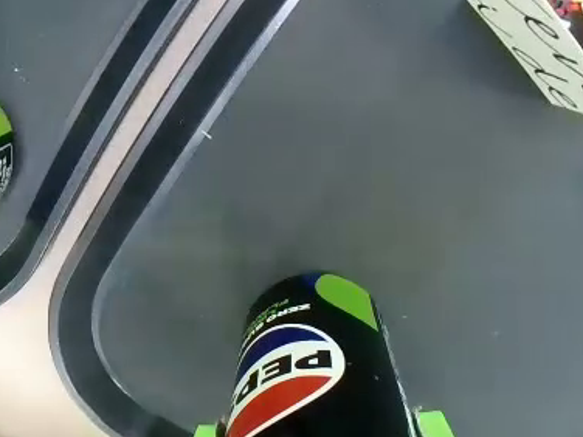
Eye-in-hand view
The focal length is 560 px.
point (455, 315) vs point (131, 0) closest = point (131, 0)
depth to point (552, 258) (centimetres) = 20.8
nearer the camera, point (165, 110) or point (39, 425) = point (165, 110)
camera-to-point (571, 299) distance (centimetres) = 21.5
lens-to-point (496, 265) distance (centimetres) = 20.7
